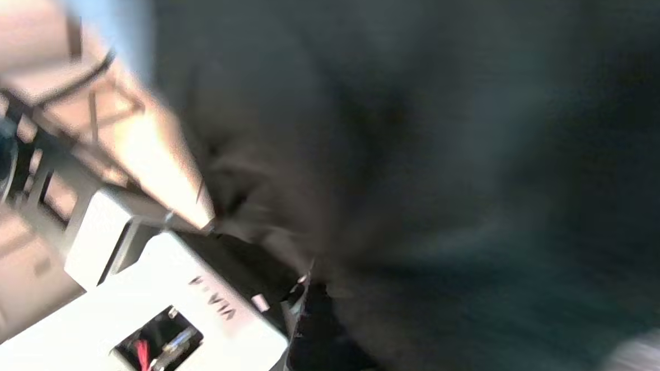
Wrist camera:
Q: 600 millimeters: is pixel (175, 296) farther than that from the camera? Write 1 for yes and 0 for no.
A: 0
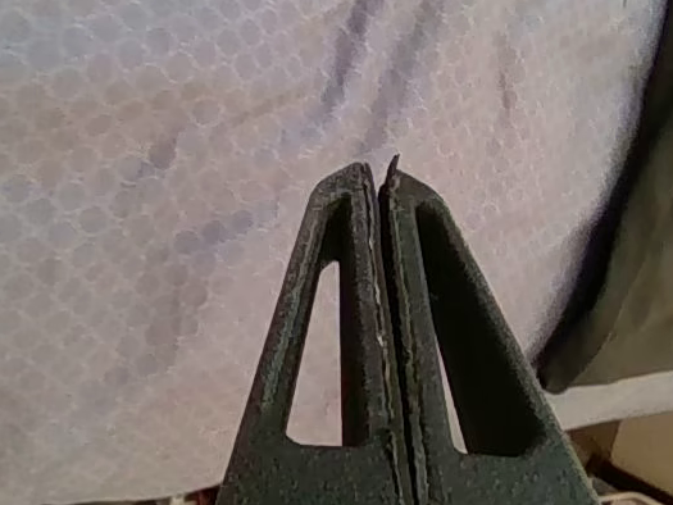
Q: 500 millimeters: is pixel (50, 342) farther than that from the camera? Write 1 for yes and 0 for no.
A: 0
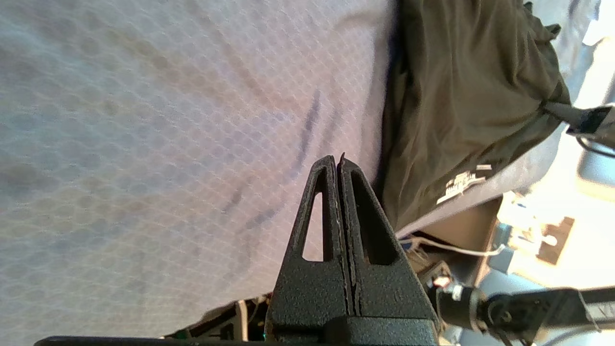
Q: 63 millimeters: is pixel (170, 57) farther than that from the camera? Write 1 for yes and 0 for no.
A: 1
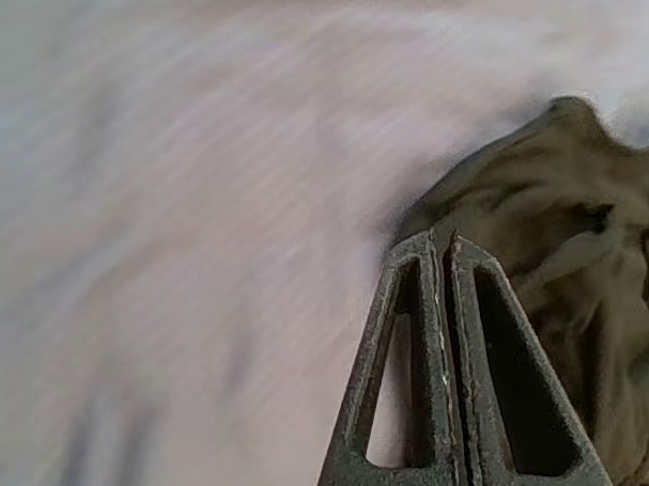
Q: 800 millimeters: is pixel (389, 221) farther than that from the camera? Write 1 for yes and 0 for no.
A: 0
